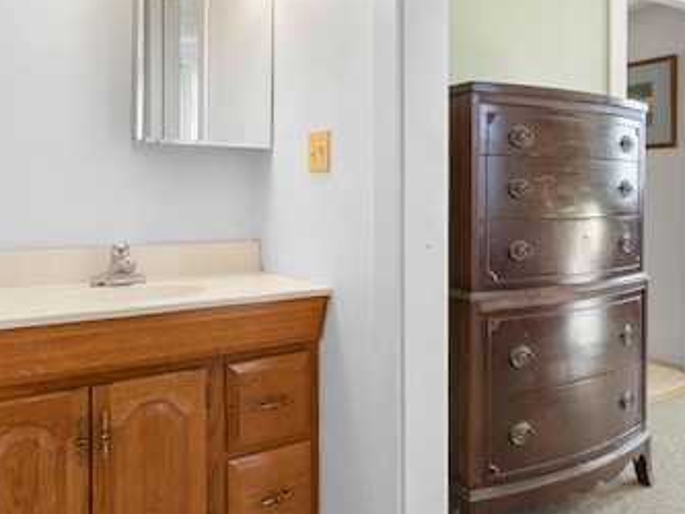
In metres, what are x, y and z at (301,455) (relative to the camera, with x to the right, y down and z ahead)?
(-0.13, 0.60, 1.94)

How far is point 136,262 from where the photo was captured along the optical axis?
6.79ft

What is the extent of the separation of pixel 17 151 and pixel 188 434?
1.02 meters

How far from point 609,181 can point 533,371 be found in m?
0.71

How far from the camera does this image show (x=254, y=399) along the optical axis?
1.83 meters

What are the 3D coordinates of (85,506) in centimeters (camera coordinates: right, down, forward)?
(-64, 62, 160)

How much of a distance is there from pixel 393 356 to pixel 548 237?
709 mm

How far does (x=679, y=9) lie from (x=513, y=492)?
3.16 metres

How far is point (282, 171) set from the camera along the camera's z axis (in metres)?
2.09

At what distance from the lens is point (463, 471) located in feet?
6.29

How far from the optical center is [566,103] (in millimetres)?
1951

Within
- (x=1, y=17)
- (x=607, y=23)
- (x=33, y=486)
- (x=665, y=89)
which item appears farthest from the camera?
(x=665, y=89)

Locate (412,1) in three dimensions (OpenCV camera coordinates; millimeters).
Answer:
(180, -660, 1524)

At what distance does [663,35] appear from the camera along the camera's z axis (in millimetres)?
3849

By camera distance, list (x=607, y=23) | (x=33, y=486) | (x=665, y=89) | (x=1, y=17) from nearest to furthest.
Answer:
(x=33, y=486)
(x=1, y=17)
(x=607, y=23)
(x=665, y=89)

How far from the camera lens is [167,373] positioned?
169 centimetres

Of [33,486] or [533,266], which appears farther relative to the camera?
[533,266]

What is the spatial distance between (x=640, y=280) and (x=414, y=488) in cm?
122

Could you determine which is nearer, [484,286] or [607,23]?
[484,286]

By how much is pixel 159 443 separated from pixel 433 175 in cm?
102

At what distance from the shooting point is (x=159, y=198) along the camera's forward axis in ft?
6.98

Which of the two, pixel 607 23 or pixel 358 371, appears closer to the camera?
pixel 358 371

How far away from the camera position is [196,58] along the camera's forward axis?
2043mm
